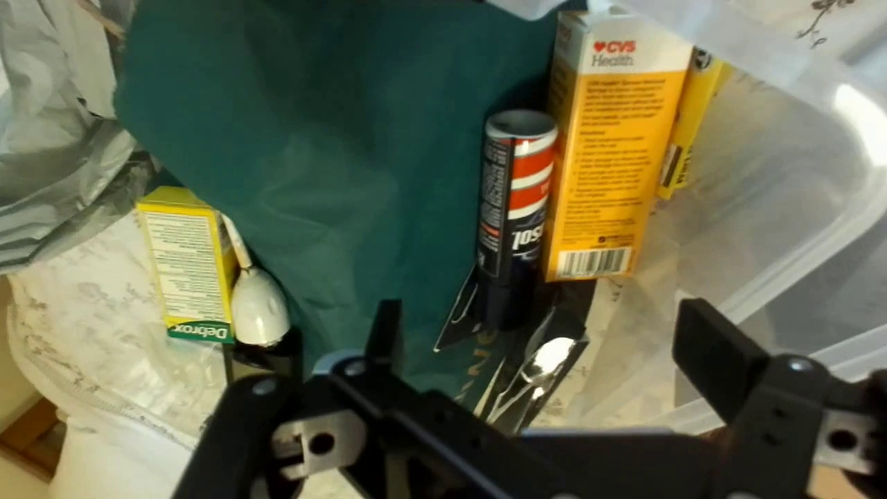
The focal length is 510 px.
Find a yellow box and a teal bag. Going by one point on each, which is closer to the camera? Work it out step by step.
Yellow box: pixel (188, 263), depth ~ 31.6 cm
Teal bag: pixel (332, 173), depth ~ 20.9 cm
Compare the depths: 20.9 < 31.6
Closer to the camera: teal bag
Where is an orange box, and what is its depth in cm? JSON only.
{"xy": [610, 159], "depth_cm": 24.7}
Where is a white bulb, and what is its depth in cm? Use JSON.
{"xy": [259, 308], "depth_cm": 32.5}
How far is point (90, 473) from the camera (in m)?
1.150
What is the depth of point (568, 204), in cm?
25.9
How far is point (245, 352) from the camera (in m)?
0.348
